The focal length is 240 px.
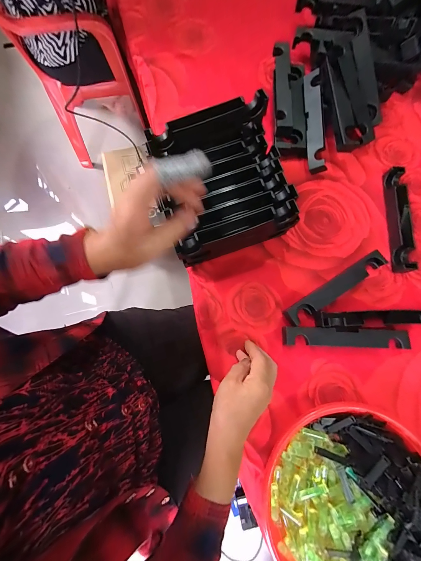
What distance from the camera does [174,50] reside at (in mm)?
531

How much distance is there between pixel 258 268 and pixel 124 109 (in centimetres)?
96.8

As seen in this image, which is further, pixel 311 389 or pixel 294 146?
pixel 294 146

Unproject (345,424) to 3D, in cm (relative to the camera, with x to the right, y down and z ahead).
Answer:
(19.5, 20.8, 35.4)

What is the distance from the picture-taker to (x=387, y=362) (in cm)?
40.1

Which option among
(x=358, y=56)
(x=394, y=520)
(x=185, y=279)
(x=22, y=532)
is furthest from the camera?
(x=185, y=279)

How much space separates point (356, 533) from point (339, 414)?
0.459ft

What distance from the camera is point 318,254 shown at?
1.471 ft

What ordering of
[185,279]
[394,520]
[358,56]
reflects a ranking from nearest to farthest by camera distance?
[394,520], [358,56], [185,279]

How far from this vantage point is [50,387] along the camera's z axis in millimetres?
253

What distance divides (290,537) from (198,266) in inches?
16.01

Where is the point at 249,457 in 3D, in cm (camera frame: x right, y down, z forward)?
(5.9, 26.7, 36.9)

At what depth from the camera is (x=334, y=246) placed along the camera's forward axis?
45.2 cm

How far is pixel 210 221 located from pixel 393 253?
13.03 inches

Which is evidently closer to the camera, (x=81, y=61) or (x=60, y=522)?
(x=60, y=522)

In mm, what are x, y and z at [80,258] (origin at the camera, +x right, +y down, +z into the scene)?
(-147, -24, 277)

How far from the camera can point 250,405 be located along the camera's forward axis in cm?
30.3

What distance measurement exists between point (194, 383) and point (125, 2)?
903mm

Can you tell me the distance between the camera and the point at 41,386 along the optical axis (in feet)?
0.805

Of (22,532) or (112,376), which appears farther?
(112,376)

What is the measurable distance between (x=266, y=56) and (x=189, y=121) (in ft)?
1.108

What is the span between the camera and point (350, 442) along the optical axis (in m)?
0.352

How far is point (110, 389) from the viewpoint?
0.340m
